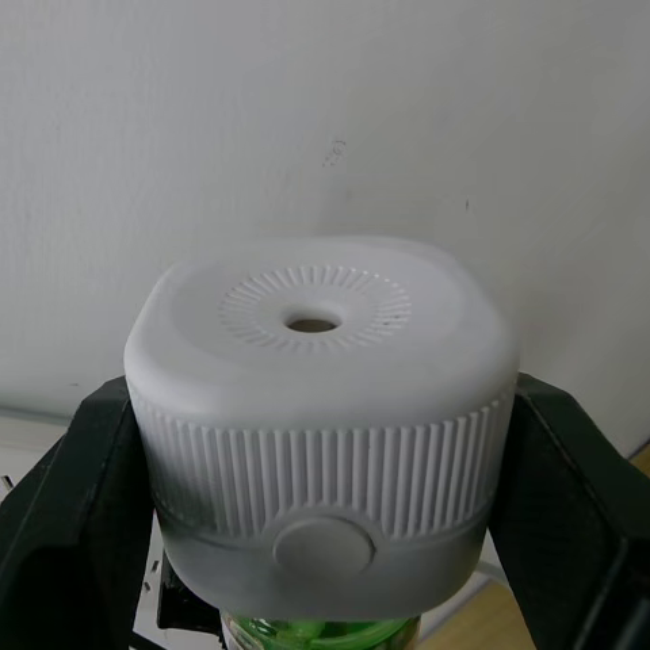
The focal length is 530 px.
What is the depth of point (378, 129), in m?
0.21
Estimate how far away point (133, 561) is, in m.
0.07
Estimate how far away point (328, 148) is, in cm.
21.7
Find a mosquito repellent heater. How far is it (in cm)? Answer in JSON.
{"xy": [322, 406], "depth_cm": 6.2}
